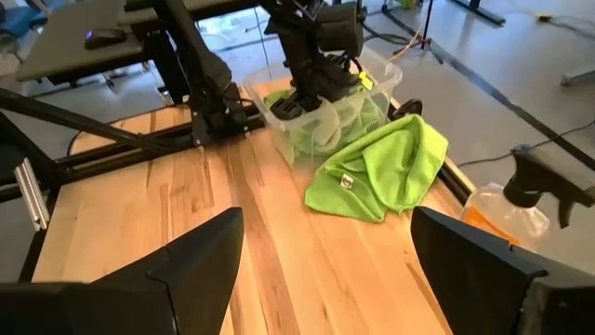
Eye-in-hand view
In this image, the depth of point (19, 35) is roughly 2388 millimetres.
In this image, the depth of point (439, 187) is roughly 541 millimetres.
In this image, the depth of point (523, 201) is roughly 311 millimetres.
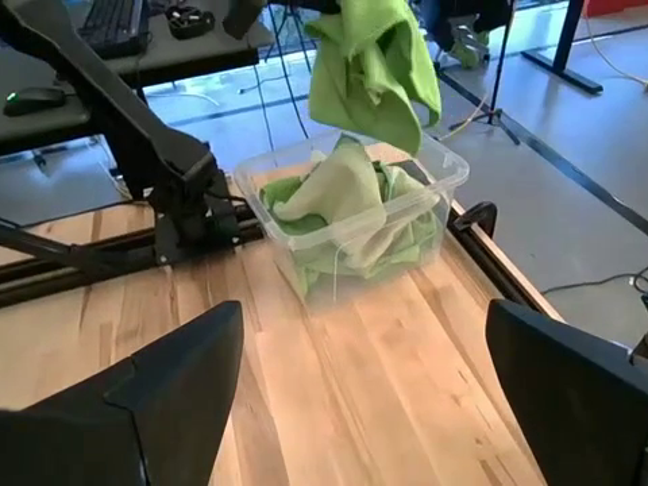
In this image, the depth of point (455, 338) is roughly 524 millimetres.
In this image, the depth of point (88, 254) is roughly 624 millimetres.
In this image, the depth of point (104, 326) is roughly 584 millimetres.
